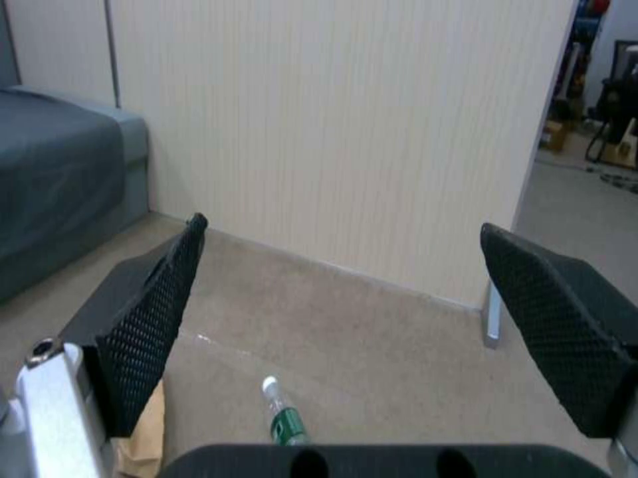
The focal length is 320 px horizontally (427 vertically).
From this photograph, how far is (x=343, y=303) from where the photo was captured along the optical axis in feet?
3.165

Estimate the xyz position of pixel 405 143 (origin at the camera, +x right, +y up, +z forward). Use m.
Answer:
(0.244, 0.211, 0.940)

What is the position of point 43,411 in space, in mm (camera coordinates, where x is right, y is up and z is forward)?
(-52, -24, 61)

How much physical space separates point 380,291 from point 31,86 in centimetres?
144.2

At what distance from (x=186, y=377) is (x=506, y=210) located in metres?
0.886

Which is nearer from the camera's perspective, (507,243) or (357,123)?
(507,243)

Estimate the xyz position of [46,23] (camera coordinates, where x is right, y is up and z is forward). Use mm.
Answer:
(-981, 582, 1154)

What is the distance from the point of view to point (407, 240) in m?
1.016

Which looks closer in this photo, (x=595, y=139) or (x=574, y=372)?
(x=574, y=372)

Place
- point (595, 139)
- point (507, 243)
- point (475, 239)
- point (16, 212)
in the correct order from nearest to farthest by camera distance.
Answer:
point (507, 243) → point (16, 212) → point (475, 239) → point (595, 139)

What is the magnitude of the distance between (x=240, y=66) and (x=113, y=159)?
45.6cm

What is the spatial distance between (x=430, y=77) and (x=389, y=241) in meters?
0.379

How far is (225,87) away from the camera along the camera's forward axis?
3.431 feet

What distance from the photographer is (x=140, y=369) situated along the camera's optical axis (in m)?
0.084

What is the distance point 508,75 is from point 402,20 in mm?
291

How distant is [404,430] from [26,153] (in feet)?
3.277

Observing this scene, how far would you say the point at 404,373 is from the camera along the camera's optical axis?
0.783 m

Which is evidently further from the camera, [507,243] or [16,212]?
[16,212]

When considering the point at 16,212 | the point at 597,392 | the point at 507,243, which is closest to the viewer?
the point at 597,392

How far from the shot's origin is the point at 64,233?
0.899 metres

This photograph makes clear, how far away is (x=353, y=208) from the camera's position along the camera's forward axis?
3.400 feet

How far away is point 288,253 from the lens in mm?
1147

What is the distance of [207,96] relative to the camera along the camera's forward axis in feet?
3.513
